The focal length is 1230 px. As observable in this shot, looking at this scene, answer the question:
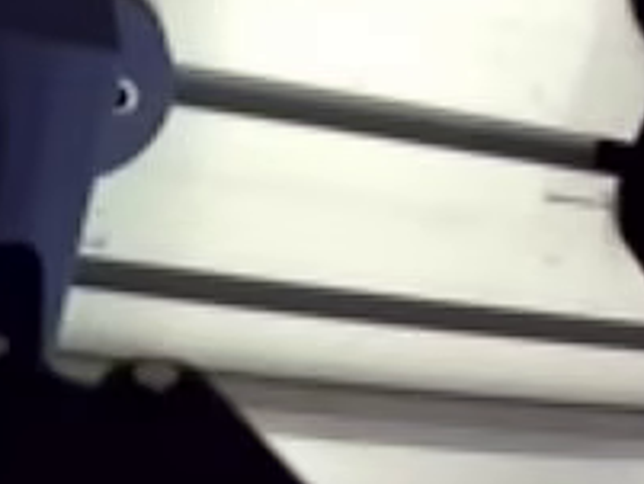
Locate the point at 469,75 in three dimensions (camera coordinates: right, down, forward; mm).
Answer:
(32, -36, 265)

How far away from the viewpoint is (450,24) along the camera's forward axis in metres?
0.26

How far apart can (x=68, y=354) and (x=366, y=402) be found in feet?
0.25

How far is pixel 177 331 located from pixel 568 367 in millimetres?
107

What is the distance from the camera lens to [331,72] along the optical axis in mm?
257

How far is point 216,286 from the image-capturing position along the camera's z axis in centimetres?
28.8

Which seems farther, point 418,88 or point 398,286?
point 398,286

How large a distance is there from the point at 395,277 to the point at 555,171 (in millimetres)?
45

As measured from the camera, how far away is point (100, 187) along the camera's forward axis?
26.1cm

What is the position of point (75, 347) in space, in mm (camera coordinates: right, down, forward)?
(-57, 25, 284)

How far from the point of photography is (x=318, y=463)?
1.002 ft

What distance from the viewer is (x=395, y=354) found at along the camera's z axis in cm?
30.8

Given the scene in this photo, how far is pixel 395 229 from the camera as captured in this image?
284mm

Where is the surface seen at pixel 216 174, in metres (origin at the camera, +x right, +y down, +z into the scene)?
(-0.023, -0.015, 0.265)

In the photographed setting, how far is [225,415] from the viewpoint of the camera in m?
0.12

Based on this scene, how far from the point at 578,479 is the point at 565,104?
0.366 feet

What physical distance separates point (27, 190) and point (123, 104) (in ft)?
0.22

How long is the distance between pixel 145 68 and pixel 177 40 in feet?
0.04

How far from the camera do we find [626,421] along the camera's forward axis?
1.106 ft
